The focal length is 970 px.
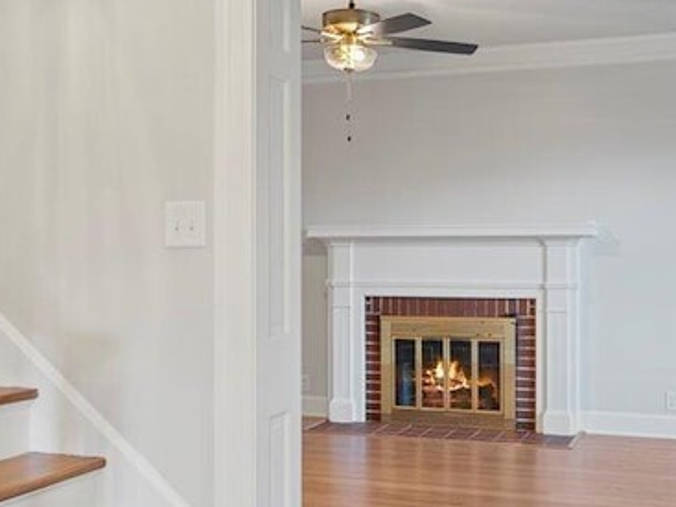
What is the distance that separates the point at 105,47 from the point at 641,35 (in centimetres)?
421

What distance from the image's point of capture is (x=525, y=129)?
6.47 m

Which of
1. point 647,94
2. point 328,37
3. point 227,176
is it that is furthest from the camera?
point 647,94

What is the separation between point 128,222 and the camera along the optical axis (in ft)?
9.20

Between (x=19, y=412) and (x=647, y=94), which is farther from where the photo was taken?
(x=647, y=94)

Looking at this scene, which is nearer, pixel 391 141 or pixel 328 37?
pixel 328 37

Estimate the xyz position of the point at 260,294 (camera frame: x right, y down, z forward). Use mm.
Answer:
(-213, 112, 2683)

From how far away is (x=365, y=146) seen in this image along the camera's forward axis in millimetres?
6941

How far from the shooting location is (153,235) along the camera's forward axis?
2.77 m

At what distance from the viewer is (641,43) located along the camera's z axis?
6.12 m

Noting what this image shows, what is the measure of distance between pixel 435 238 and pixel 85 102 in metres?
3.90

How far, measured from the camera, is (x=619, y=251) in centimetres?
626

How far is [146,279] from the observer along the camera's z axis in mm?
2783

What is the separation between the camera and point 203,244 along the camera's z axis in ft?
8.86

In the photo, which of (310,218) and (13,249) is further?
(310,218)

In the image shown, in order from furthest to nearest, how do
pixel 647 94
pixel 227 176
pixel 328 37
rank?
pixel 647 94 → pixel 328 37 → pixel 227 176

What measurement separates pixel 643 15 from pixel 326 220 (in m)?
2.61

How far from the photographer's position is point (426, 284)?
258 inches

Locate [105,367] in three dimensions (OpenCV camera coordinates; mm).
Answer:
(-679, 335, 2851)

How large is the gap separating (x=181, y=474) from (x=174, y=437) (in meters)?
0.11

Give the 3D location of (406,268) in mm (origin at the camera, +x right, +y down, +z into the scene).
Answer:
(465, 101, 6600)

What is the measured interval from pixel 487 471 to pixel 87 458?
2832 mm

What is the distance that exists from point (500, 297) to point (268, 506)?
3909 mm
